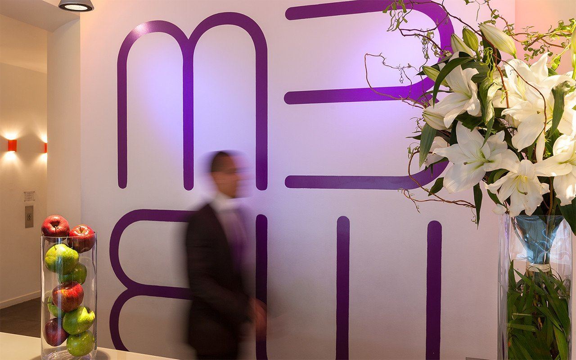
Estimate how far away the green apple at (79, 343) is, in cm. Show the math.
Endpoints: (66, 344), (95, 344)
Actual size ≈ 8.1 cm
Size in pixels = 95 - 66 = 29 px
Focal length ≈ 430 px
Distance = focal length · actual size / size in pixels = 430 · 8.1 / 29 = 120.1 cm
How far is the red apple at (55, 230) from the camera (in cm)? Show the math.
Endpoints: (40, 228), (70, 228)
Actual size ≈ 8.5 cm
Size in pixels = 70 - 40 = 30 px
Distance = focal length · actual size / size in pixels = 430 · 8.5 / 30 = 121.8 cm
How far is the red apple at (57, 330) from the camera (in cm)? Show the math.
Endpoints: (49, 319), (60, 345)
Actual size ≈ 7.6 cm
Size in pixels = √((60 - 49)² + (345 - 319)²) = 28 px
Distance = focal length · actual size / size in pixels = 430 · 7.6 / 28 = 116.7 cm
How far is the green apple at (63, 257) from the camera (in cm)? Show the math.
Endpoints: (44, 259), (78, 259)
Actual size ≈ 9.4 cm
Size in pixels = 78 - 44 = 34 px
Distance = focal length · actual size / size in pixels = 430 · 9.4 / 34 = 118.9 cm
